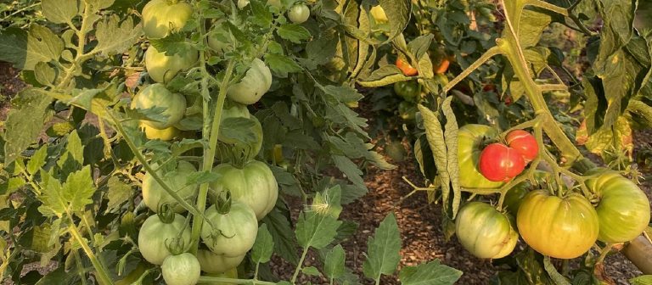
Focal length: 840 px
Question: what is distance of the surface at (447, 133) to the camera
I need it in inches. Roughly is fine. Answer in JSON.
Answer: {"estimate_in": 34}

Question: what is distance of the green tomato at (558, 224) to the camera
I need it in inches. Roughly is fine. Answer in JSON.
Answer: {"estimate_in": 36}

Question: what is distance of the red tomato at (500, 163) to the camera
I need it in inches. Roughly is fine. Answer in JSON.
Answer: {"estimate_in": 36}

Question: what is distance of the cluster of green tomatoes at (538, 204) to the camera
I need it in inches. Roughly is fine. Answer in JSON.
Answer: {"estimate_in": 37}

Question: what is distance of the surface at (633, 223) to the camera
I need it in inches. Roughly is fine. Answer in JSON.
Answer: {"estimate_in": 36}

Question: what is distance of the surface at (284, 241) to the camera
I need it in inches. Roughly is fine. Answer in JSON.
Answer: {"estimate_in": 32}

